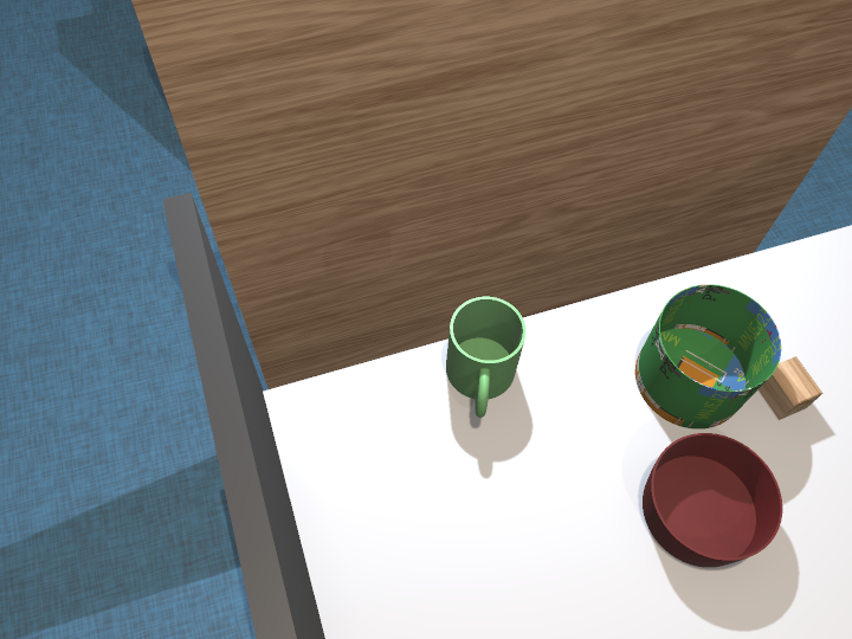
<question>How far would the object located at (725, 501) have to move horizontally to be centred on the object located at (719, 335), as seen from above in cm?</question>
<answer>14.1</answer>
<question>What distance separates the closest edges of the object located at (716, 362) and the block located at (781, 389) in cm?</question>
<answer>1.0</answer>
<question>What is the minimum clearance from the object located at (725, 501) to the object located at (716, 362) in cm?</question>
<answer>2.4</answer>
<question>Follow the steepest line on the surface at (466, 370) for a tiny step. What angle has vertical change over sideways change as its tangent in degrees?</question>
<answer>90</answer>
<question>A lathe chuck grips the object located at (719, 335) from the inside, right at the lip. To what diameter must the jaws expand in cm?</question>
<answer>11.4</answer>
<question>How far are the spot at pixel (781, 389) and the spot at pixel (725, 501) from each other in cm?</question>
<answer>12.7</answer>
